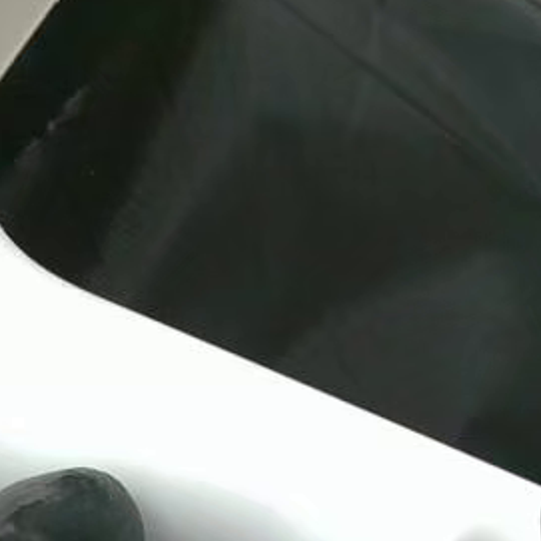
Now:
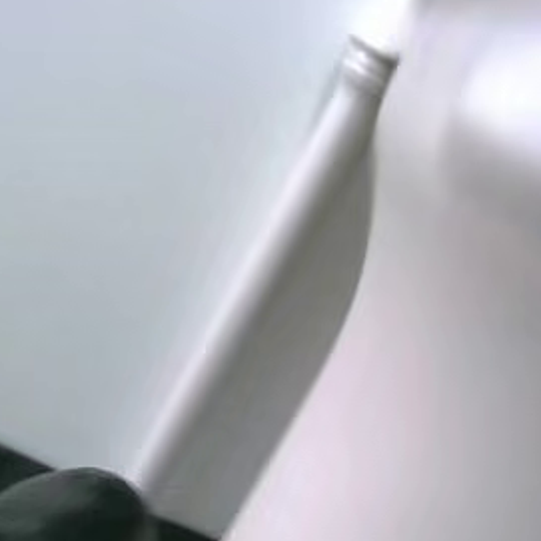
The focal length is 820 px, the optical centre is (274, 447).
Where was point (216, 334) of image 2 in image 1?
out of view
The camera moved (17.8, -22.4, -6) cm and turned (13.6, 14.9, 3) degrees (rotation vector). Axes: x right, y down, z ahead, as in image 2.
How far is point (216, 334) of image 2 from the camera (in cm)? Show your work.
Match in image 1: out of view, so can't triangulate
Depth by eye ≈ 61.9 cm
